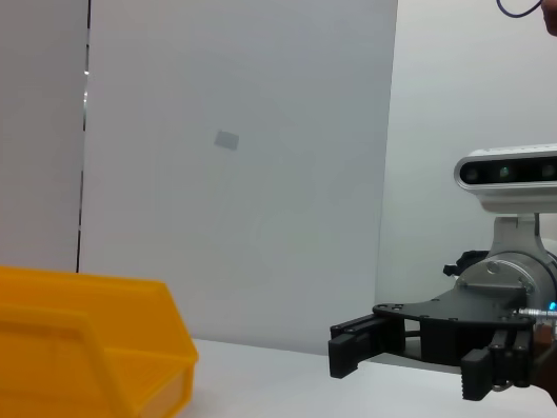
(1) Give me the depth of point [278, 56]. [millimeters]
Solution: 825
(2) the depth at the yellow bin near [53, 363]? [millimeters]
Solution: 425
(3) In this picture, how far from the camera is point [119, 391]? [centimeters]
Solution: 41.4
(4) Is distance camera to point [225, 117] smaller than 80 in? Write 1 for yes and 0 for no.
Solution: 1
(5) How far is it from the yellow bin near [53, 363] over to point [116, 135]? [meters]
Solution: 0.492
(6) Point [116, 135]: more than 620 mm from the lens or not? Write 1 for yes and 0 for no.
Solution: 1
